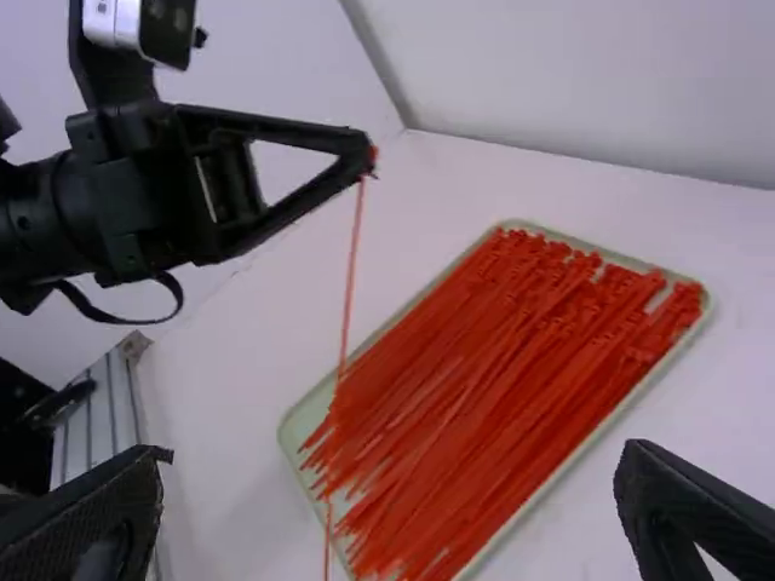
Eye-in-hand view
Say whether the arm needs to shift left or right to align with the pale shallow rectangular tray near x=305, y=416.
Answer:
left
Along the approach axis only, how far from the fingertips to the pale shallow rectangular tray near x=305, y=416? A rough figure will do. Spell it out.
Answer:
thirteen inches
